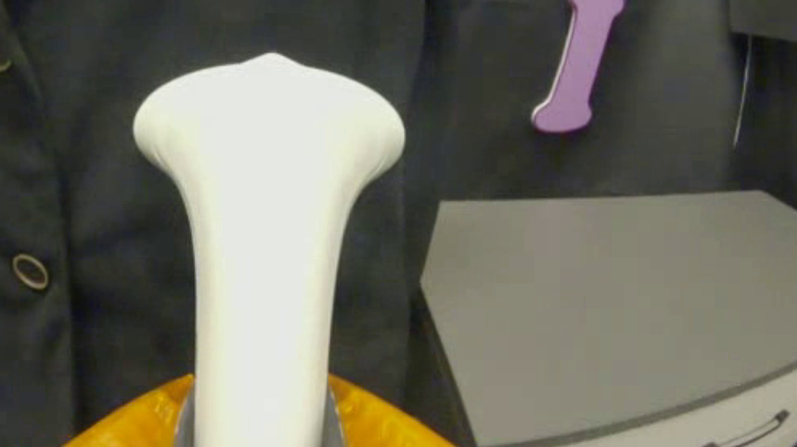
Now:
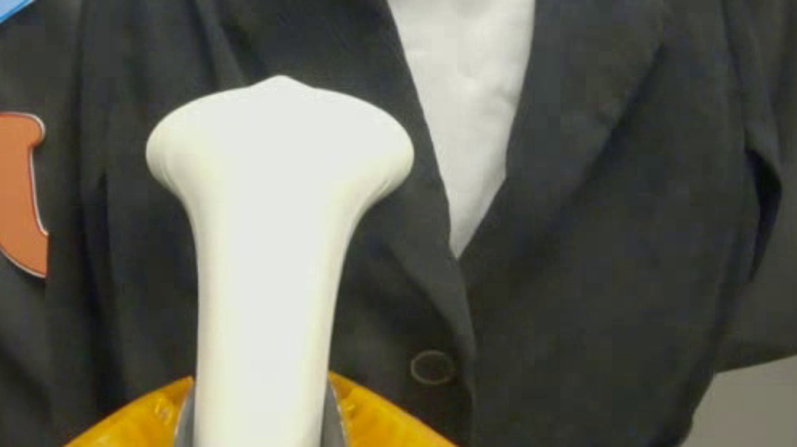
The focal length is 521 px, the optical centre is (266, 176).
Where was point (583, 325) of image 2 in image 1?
[142, 0]
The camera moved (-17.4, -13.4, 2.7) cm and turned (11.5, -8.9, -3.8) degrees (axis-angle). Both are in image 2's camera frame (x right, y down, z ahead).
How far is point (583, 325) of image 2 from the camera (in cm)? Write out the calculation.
Match in image 1: (142, 0)
Lens distortion: too large to triangulate
Depth ≈ 21.3 cm
